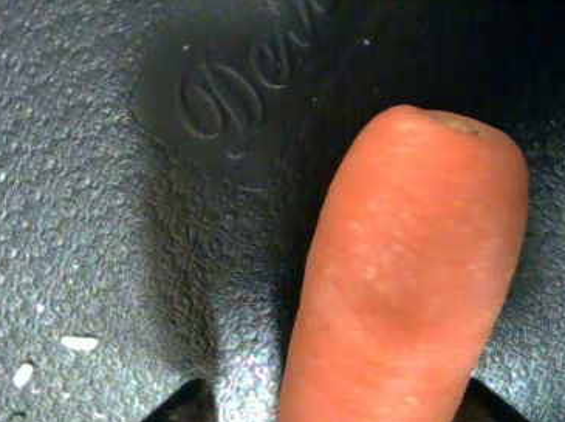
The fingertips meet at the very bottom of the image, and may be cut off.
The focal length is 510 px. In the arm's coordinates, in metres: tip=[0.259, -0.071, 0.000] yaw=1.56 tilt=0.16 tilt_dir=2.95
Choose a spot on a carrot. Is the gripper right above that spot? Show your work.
Carrot: at (414, 255)
Spot straight below the gripper: (328, 404)
Gap right in the image ~ 0.010 m
Gap up in the image ~ 0.039 m
Image right, in the arm's axes = (cos(yaw), sin(yaw)) = (cos(1.56), sin(1.56)) = (0.011, 1.000)
Image up, in the arm's axes = (-sin(yaw), cos(yaw)) = (-1.000, 0.011)
Move = gap right * image right + gap up * image up = 0.010 * (0.011, 1.000) + 0.039 * (-1.000, 0.011) = (-0.039, 0.010) m
New position = tip + move = (0.259, -0.071) + (-0.039, 0.010) = (0.220, -0.061) m
Distance to move = sqrt((-0.039)**2 + 0.010**2) = 0.040 m
Lined up (within 0.02 m)? 0.040 >= 0.02, so no
